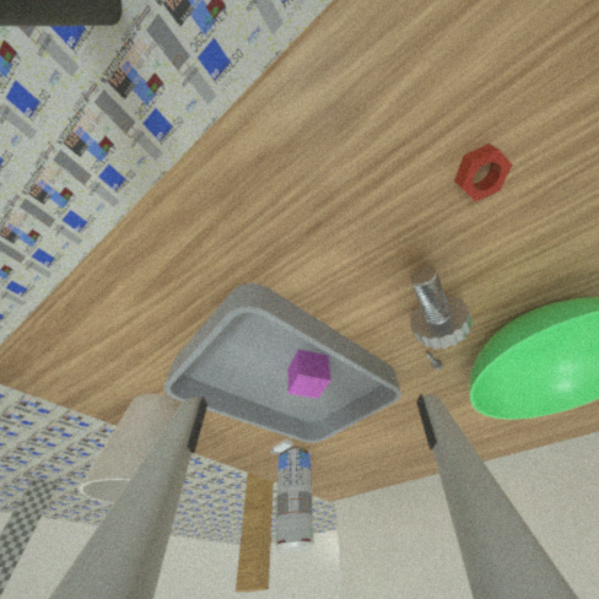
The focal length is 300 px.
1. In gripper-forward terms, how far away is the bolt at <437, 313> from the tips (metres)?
0.112 m
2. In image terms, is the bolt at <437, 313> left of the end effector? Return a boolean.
false
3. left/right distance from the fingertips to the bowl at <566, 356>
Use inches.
right 11.0 in
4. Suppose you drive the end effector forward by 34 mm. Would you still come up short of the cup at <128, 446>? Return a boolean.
true
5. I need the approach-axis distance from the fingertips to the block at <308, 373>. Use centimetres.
10.7 cm
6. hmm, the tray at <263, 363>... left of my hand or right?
left
